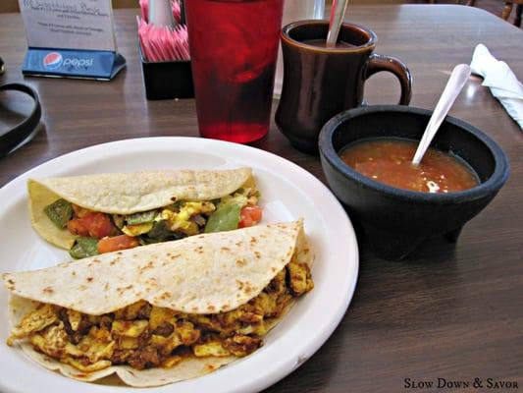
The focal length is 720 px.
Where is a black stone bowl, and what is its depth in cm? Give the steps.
Pixel: (399, 205)
Edges: (323, 162), (496, 194)
Size in the image = sqrt((496 - 323)^2 + (194 - 162)^2) = 176 px
True size ≈ 10.2 cm
Distance = focal length * true size / size in the image = 720 * 10.2 / 176 = 41.7 cm
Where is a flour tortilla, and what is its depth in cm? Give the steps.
Pixel: (161, 286)
Edges: (11, 321), (311, 253)
Size in the image = sqrt((311 - 11)^2 + (321 - 253)^2) = 308 px
True size ≈ 17.3 cm
Distance = focal length * true size / size in the image = 720 * 17.3 / 308 = 40.4 cm
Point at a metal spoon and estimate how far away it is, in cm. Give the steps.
Pixel: (443, 108)
Edges: (413, 164), (465, 64)
Size in the image = sqrt((465 - 413)^2 + (164 - 64)^2) = 113 px
True size ≈ 7.0 cm
Distance = focal length * true size / size in the image = 720 * 7.0 / 113 = 44.6 cm
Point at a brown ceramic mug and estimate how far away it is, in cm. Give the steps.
Pixel: (327, 78)
Edges: (276, 123), (375, 35)
Size in the image = sqrt((375 - 276)^2 + (123 - 35)^2) = 132 px
True size ≈ 9.1 cm
Distance = focal length * true size / size in the image = 720 * 9.1 / 132 = 49.6 cm
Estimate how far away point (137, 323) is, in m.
0.396
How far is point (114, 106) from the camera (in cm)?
59.4
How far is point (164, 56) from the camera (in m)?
0.580
